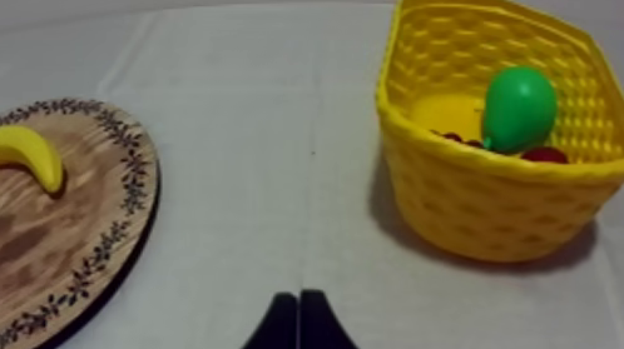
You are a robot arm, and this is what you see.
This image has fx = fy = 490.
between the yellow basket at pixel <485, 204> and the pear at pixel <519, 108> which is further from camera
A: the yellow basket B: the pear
B
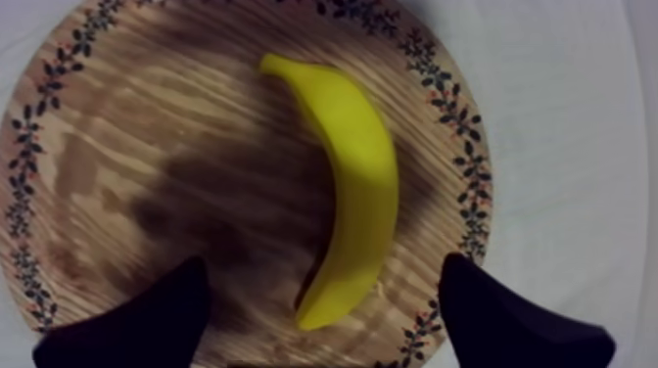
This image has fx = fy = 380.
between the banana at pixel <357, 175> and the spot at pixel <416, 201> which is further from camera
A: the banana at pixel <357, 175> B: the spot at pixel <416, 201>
B
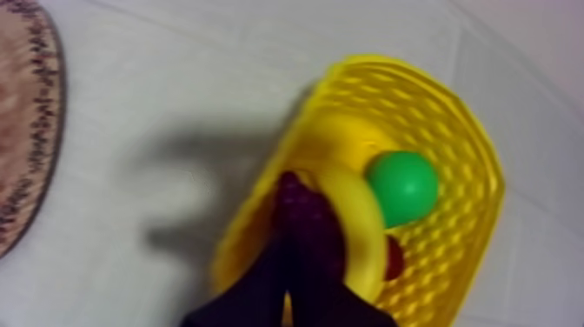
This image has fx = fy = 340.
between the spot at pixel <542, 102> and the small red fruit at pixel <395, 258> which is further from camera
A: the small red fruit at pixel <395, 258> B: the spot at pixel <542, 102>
B
